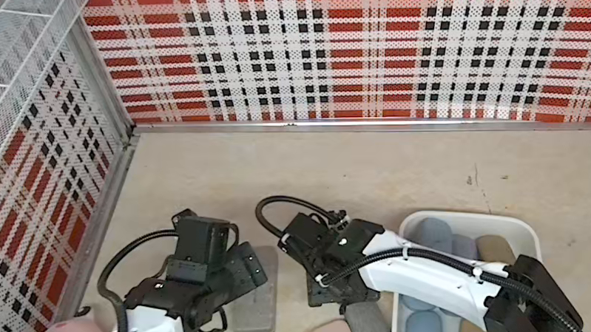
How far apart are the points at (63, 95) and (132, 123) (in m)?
0.236
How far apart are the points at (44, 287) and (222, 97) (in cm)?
52.7
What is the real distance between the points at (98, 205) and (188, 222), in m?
0.616
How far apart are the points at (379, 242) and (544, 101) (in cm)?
75.5
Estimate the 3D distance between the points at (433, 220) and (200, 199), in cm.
47.8
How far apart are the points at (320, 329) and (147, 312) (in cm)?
38.8
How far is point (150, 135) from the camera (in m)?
1.235
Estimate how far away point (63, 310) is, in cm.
100.8
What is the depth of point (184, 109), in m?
1.257
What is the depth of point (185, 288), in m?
0.610
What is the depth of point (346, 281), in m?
0.675
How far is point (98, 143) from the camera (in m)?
1.179
